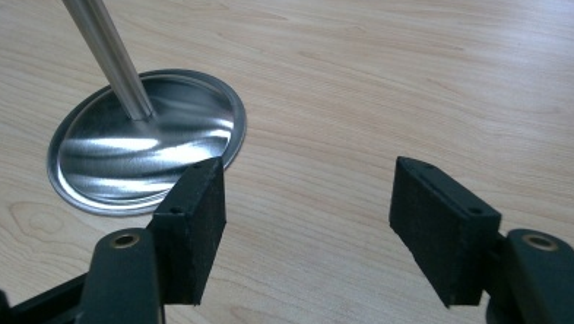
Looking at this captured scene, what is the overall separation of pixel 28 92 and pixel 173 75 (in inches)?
5.11

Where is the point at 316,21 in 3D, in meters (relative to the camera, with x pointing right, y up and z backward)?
(0.031, 0.148, -0.332)

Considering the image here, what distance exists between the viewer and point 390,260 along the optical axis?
0.580ft

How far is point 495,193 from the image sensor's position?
0.201m

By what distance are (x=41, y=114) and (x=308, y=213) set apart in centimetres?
23.6

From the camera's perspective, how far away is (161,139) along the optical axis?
225mm

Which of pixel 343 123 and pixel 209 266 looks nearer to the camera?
pixel 209 266

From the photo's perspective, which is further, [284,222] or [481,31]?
[481,31]

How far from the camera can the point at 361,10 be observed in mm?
341

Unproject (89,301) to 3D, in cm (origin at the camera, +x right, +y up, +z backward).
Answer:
(-3.1, -2.2, -4.9)

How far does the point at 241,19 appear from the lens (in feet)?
1.107

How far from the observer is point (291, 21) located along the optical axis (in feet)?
1.093

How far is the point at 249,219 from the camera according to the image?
0.637 feet

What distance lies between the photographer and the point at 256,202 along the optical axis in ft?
0.661

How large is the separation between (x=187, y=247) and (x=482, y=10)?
1.287ft

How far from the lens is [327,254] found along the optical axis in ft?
0.589

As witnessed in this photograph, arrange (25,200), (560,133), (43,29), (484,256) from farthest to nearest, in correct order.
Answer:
1. (43,29)
2. (560,133)
3. (25,200)
4. (484,256)

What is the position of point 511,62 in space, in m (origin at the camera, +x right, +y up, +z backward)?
(0.198, 0.088, -0.280)

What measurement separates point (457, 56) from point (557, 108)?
0.087m

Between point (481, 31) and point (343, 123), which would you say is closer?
point (343, 123)

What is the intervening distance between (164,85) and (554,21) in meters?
0.380

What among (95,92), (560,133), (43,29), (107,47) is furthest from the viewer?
(43,29)

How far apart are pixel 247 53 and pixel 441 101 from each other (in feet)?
0.578
